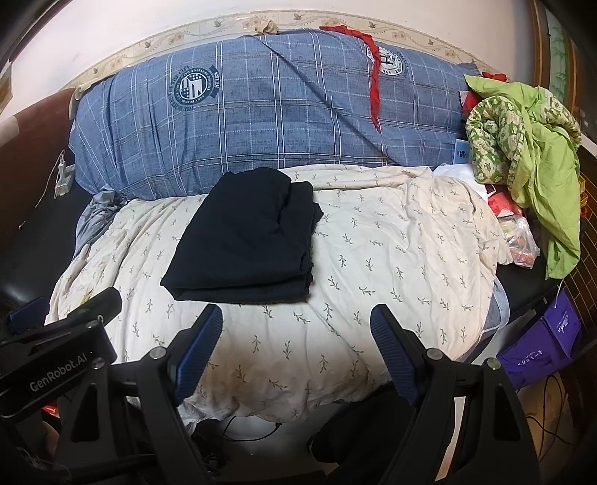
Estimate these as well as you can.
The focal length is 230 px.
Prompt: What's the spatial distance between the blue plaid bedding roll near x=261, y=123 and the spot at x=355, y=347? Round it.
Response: 61 cm

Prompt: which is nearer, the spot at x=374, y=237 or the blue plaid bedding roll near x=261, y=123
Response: the spot at x=374, y=237

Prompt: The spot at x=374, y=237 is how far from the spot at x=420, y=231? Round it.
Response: 11 cm

